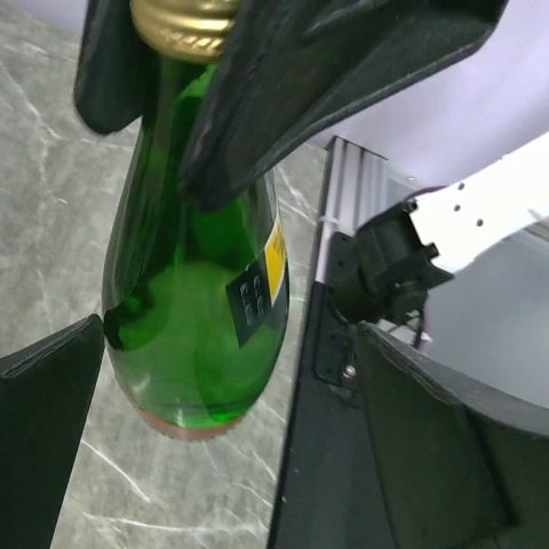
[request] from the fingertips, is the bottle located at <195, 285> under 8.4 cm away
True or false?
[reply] True
